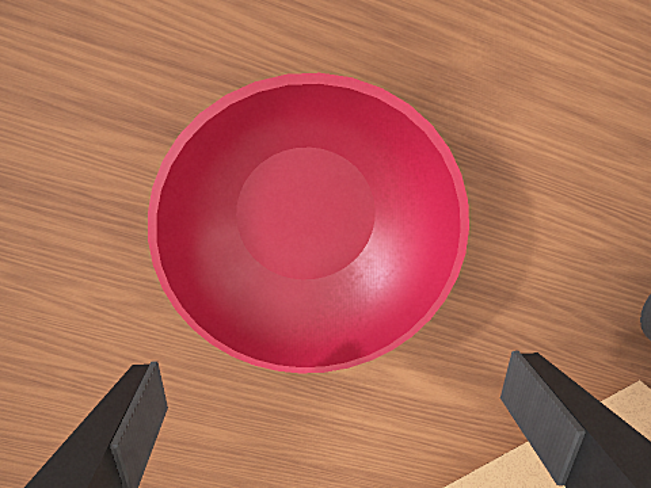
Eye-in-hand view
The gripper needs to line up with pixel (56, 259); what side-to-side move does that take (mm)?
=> Left by 121 millimetres.
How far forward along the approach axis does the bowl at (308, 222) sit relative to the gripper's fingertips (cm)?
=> 7.1 centimetres.
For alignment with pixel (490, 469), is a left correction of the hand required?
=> No.
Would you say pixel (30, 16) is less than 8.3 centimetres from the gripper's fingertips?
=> No.
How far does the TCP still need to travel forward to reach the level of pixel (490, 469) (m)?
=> 0.066 metres.
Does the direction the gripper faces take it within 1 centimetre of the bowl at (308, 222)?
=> No.
